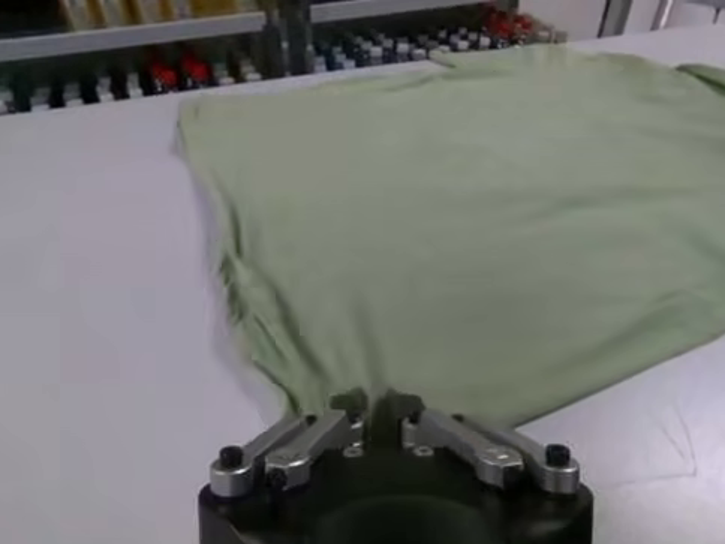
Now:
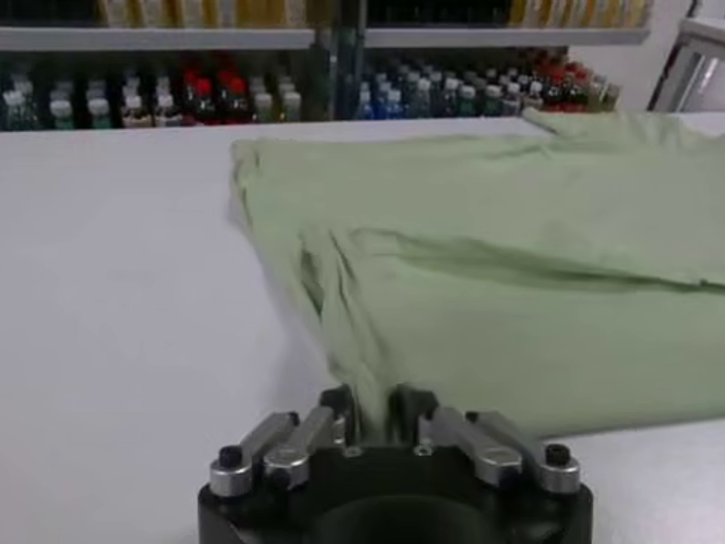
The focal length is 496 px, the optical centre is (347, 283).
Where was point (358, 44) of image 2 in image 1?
[306, 19]
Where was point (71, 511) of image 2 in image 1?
[60, 324]
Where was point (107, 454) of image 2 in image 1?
[82, 296]
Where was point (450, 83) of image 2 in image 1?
[401, 47]
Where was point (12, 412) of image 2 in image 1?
[16, 281]
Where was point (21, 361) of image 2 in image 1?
[20, 254]
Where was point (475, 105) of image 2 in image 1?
hidden
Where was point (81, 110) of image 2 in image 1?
hidden
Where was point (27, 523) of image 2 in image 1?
[32, 332]
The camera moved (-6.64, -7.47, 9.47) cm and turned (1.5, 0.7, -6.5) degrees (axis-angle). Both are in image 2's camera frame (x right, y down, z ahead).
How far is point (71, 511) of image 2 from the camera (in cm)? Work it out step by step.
In image 1: (60, 324)
Lens distortion: small
Without the rotation = (60, 324) rotated by (-1.5, -0.7, 6.5) degrees = (48, 304)
Shift in y = 304 − 511 = -207 px
Pixels from centre = 304 − 283 = 21 px
Depth = (focal length × move down − pixels from centre × move ahead) / shift = (496 × (-7.47) − 21 × 9.47) / (-207) = (-3705.12 − 198.87) / (-207) = -3903.99 / (-207) = 18.9 cm
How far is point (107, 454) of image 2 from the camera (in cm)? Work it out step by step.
In image 1: (82, 296)
Lens distortion: small
Without the rotation = (82, 296) rotated by (-1.5, -0.7, 6.5) degrees = (74, 278)
Shift in y = 278 − 454 = -176 px
Pixels from centre = 278 − 283 = -5 px
Depth = (focal length × move down − pixels from centre × move ahead) / shift = (496 × (-7.47) − (-5) × 9.47) / (-176) = (-3705.12 − (-47.35)) / (-176) = -3657.77 / (-176) = 20.8 cm
